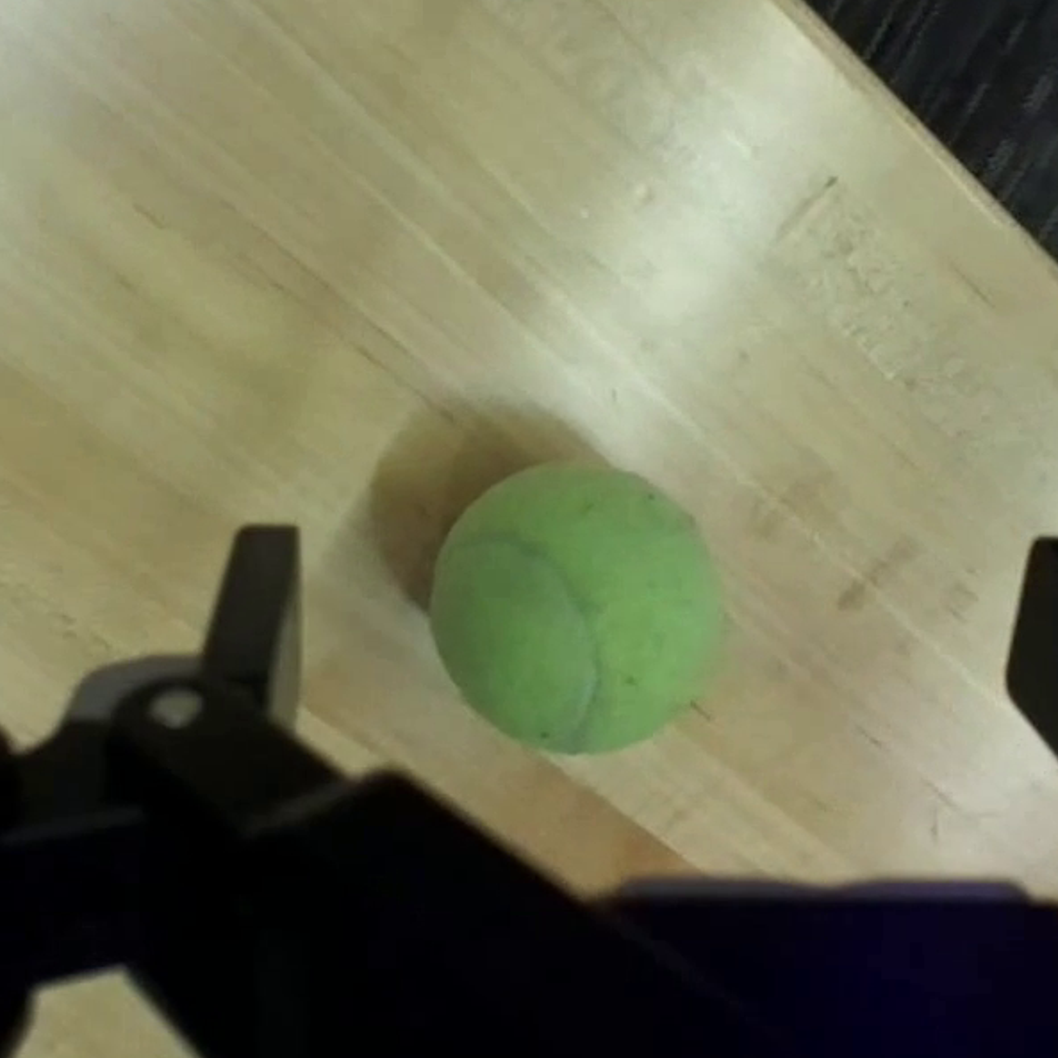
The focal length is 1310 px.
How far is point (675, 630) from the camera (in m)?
0.267
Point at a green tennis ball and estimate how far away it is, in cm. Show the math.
Position in the image: (578, 621)
Edges: (430, 608), (719, 608)
Size in pixels = 719 - 430 = 289 px
True size ≈ 6.1 cm
Distance = focal length × true size / size in pixels = 1310 × 6.1 / 289 = 27.7 cm
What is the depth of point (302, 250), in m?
0.296
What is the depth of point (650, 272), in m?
0.312
